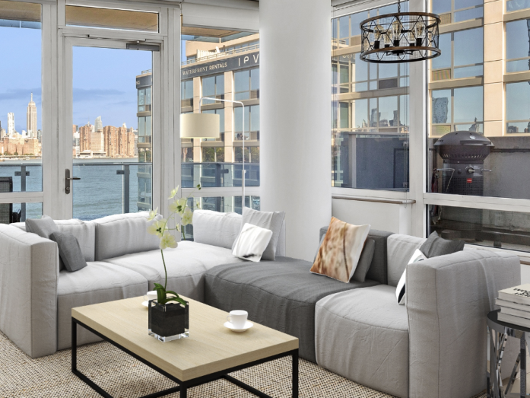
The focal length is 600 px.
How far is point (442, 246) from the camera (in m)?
3.055
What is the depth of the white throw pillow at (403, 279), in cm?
309.6
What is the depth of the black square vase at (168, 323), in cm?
270.3
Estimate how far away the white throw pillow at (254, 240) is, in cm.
429.7
